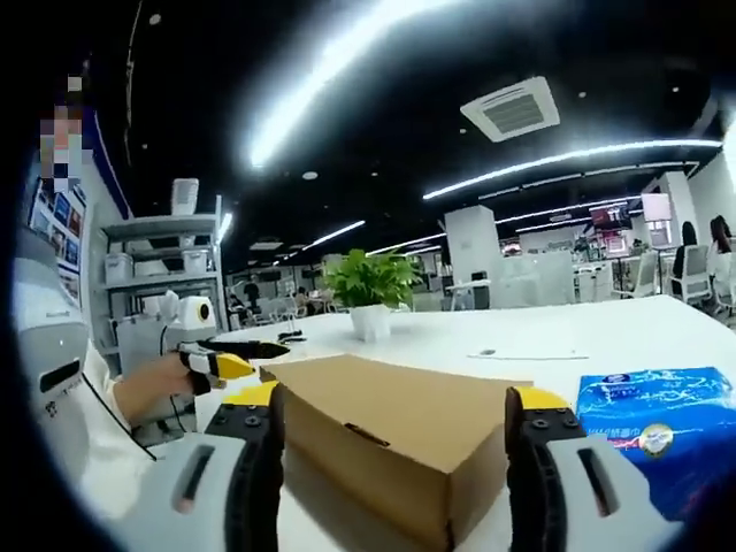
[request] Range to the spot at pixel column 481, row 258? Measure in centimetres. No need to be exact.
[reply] 515 centimetres.
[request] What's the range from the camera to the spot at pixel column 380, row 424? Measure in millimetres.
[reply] 141 millimetres.
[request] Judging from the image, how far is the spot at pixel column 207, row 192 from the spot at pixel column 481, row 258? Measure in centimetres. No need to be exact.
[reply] 545 centimetres.
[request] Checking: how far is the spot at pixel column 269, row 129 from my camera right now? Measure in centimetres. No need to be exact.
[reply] 196 centimetres.
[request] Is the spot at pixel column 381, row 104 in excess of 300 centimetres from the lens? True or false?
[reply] False.
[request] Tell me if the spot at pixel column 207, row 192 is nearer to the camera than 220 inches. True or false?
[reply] True.
